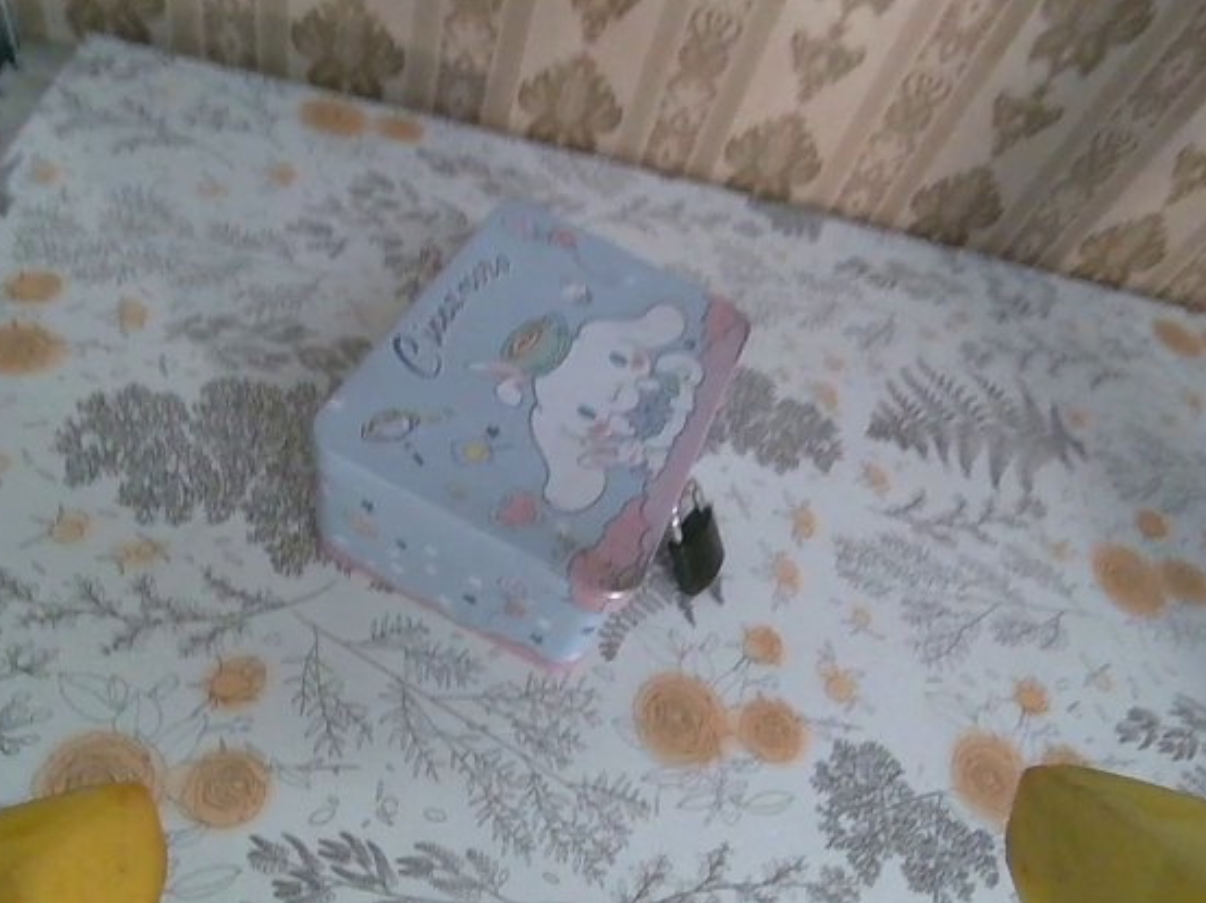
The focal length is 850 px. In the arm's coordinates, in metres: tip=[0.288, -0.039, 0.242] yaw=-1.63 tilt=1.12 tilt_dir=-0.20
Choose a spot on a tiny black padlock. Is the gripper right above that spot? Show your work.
Tiny black padlock: pixel (693, 540)
Spot straight below the gripper: below the image
Gap right in the image ≈ 0.107 m
Gap up in the image ≈ 0.188 m
Image right, in the arm's axes = (cos(yaw), sin(yaw)) = (cos(-1.63), sin(-1.63)) = (-0.059, -0.998)
Image up, in the arm's axes = (-sin(yaw), cos(yaw)) = (0.998, -0.059)
Move = gap right × image right + gap up × image up = 0.107 × (-0.059, -0.998) + 0.188 × (0.998, -0.059) = (0.181, -0.118) m
Target = tip + move = (0.288, -0.039) + (0.181, -0.118) = (0.469, -0.157) m
Length of the move = √(0.181² + (-0.118)²) = 0.216 m
Lined up (within 0.02 m)? 0.216 ≥ 0.02, so no
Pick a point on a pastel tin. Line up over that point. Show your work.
Pastel tin: pixel (508, 451)
Spot straight below the gripper: below the image
Gap right in the image ≈ 0.014 m
Gap up in the image ≈ 0.177 m
Image right, in the arm's axes = (cos(yaw), sin(yaw)) = (cos(-1.63), sin(-1.63)) = (-0.059, -0.998)
Image up, in the arm's axes = (-sin(yaw), cos(yaw)) = (0.998, -0.059)
Move = gap right × image right + gap up × image up = 0.014 × (-0.059, -0.998) + 0.177 × (0.998, -0.059) = (0.176, -0.024) m
Target = tip + move = (0.288, -0.039) + (0.176, -0.024) = (0.464, -0.063) m
Length of the move = √(0.176² + (-0.024)²) = 0.178 m
Lined up before the move (within 0.02 m)? 0.178 ≥ 0.02, so no
